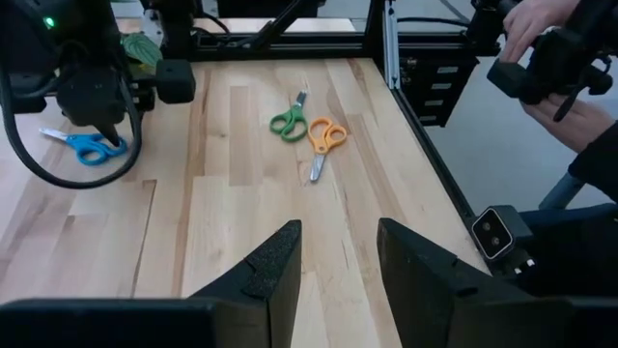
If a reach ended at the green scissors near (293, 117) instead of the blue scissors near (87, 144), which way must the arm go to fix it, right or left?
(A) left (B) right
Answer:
A
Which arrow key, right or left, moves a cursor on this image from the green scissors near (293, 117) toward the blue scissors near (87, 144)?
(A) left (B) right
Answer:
A
